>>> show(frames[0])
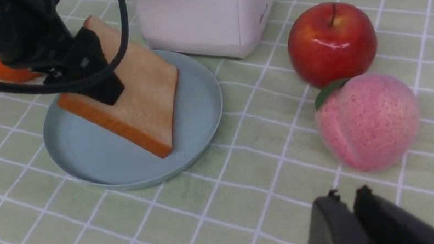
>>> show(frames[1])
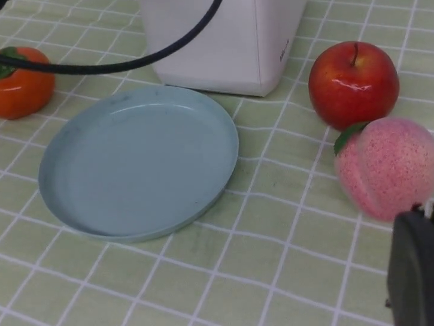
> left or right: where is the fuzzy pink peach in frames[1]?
right
